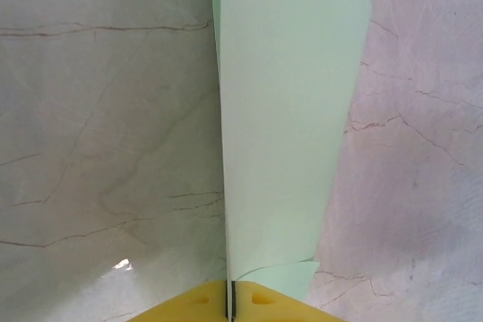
Which way to the paper at 282,104 from the tool tip, left or right?
right
need the TCP aimed at the paper at 282,104, camera frame up or down?
up
How far is it, along the gripper's heading, from the fingertips to the paper at 282,104 in centimeters? Just the number.
6
